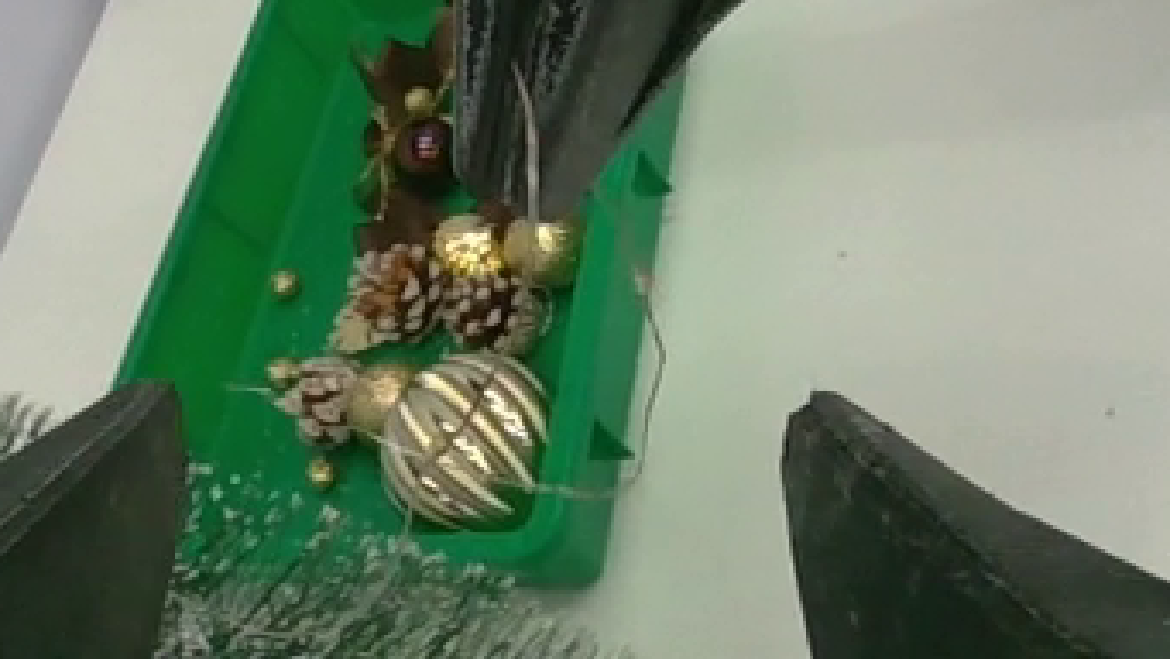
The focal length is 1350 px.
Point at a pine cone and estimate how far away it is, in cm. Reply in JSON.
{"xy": [392, 303], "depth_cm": 58.5}
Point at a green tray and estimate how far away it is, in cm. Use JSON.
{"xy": [269, 204], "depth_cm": 69.7}
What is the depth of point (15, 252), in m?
0.838
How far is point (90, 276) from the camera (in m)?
0.781
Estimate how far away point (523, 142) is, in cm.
14.0
